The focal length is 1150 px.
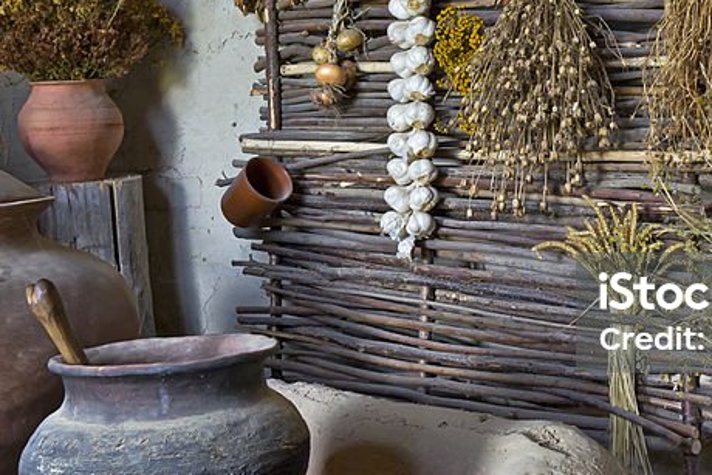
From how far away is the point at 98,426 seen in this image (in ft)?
5.72

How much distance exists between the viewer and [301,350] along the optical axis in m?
3.11

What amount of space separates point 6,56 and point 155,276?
88cm

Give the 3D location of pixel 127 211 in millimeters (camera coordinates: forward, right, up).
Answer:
(3248, -634, 77)

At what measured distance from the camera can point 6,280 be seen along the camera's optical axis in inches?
85.0

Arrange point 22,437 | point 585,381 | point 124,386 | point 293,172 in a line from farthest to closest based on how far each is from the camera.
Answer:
point 293,172, point 585,381, point 22,437, point 124,386

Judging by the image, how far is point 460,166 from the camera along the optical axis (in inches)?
107

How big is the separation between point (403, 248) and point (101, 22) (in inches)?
42.0

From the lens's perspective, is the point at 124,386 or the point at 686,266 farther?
the point at 686,266

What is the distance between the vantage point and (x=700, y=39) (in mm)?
2207

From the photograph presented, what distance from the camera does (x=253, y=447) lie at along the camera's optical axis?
5.75 feet

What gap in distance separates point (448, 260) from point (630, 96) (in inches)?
24.3

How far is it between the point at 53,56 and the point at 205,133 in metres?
0.55

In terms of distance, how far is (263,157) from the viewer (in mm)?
3115

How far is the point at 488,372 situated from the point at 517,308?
18 cm

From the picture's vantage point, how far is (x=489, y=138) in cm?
254

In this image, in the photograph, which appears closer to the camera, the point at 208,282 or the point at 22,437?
the point at 22,437

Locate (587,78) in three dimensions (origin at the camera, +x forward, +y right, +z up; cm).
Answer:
(239, 49, 34)

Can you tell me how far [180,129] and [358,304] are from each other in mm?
946

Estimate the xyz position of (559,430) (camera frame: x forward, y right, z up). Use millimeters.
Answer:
(2026, 357, -336)

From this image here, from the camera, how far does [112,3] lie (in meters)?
3.16

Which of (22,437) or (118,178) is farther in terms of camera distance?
(118,178)

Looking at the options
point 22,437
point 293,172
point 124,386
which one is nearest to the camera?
point 124,386
